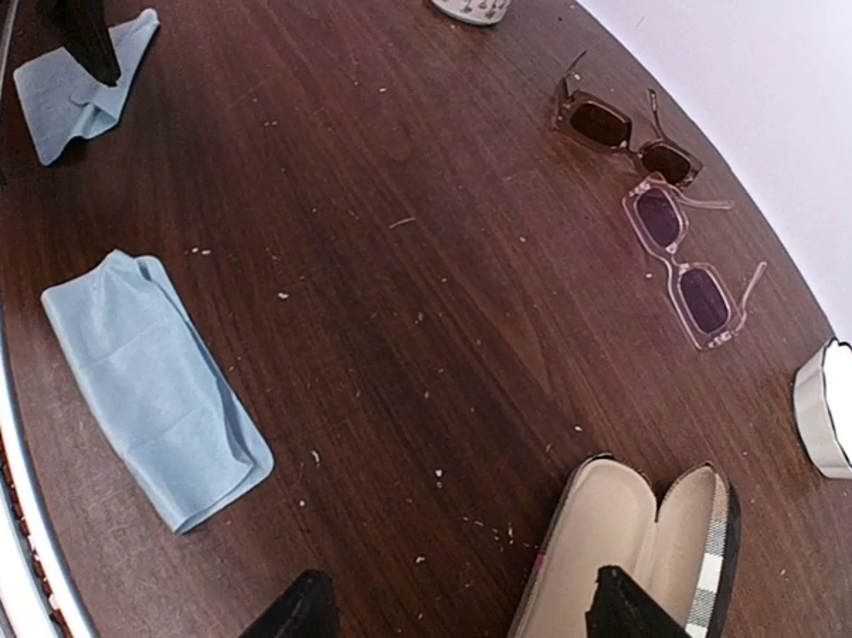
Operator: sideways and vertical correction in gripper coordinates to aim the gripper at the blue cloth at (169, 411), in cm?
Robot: left: 13.4 cm; down: 2.3 cm
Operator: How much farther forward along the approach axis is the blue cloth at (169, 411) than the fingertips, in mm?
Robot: about 101 mm
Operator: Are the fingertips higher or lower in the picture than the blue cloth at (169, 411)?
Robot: lower
